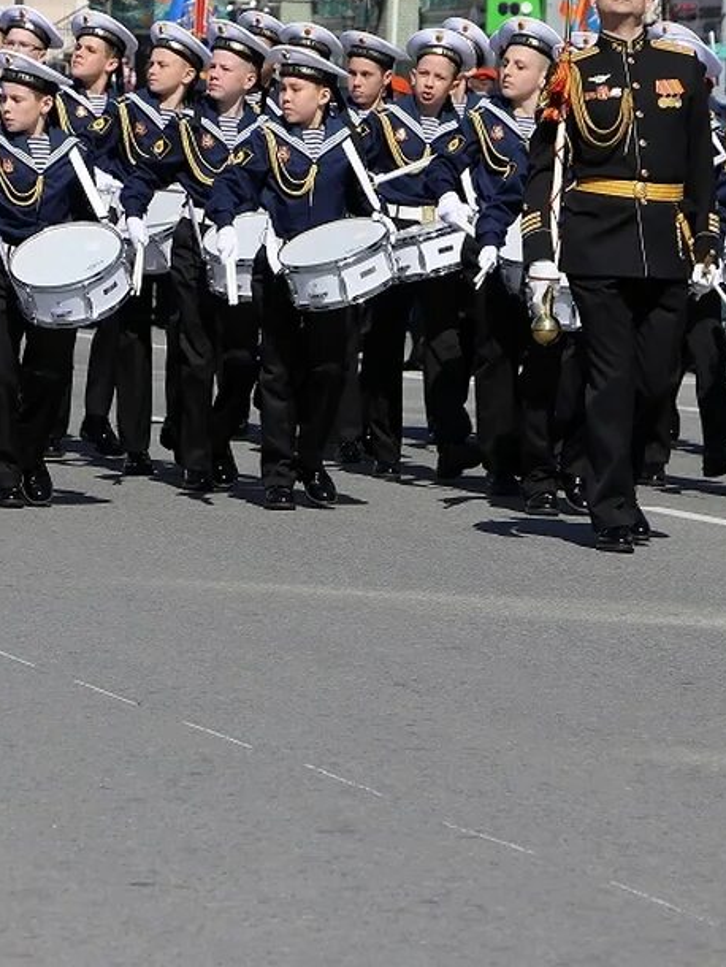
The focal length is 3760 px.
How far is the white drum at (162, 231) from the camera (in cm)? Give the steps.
Edge pixels: (174, 185), (145, 275)
Actual span ≈ 40.2 cm
Apparent span = √((174 - 145)² + (275 - 185)²) = 95 px
Depth = focal length · actual span / apparent span = 3760 · 40.2 / 95 = 1591.1 cm
